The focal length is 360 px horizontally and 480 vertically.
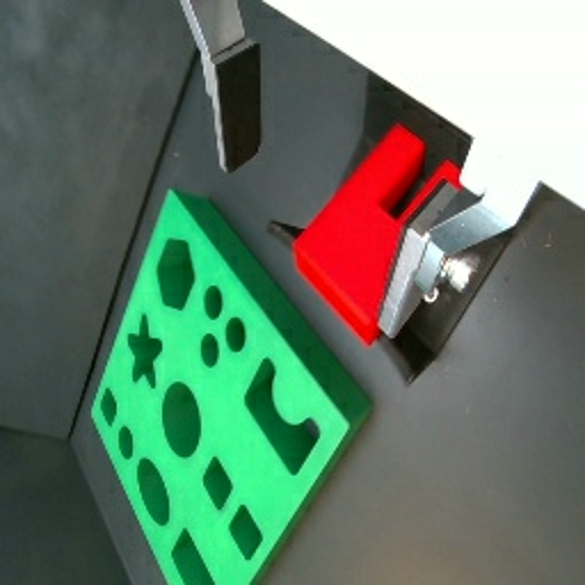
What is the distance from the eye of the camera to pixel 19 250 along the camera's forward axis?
42.0 centimetres

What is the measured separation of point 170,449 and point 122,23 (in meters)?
0.319

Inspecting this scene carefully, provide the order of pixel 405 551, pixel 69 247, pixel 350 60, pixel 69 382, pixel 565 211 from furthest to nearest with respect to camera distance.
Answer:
pixel 69 382
pixel 69 247
pixel 350 60
pixel 405 551
pixel 565 211

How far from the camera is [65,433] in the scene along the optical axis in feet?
1.725

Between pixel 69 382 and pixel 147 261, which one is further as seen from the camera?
pixel 69 382

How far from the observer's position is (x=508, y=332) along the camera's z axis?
0.234 meters

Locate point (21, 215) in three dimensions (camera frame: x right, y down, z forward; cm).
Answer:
(-30.3, -6.8, 40.7)

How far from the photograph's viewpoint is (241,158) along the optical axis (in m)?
0.168

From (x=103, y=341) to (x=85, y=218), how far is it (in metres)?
0.131

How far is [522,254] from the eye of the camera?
23.0cm

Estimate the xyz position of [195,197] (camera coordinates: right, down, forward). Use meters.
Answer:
(-0.090, -0.073, 0.356)

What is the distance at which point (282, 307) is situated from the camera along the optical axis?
0.306 metres

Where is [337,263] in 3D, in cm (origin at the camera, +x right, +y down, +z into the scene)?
(3.0, -1.4, 21.2)

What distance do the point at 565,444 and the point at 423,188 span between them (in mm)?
148

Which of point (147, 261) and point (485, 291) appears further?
point (147, 261)

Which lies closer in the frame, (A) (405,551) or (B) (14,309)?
(A) (405,551)

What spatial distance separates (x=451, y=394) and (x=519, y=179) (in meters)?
0.195

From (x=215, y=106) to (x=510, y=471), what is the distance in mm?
247

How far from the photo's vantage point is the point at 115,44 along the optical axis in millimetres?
361

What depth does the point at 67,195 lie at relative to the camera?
40.7 centimetres

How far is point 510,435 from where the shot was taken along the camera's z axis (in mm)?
234

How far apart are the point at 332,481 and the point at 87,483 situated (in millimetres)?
390

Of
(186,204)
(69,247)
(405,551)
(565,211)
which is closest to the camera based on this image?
(565,211)
